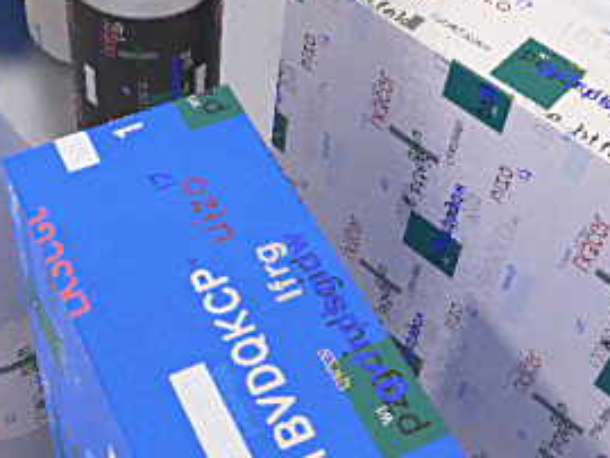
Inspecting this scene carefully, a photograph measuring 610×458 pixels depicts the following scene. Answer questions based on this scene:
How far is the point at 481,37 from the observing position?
309 mm

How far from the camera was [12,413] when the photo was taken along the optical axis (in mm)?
396

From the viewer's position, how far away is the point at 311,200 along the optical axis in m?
0.395

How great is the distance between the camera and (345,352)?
23.9 cm

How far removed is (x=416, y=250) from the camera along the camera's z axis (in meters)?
0.370

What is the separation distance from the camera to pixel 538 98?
29.7 cm

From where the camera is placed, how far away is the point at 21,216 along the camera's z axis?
25.9 cm

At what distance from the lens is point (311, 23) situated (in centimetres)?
33.4
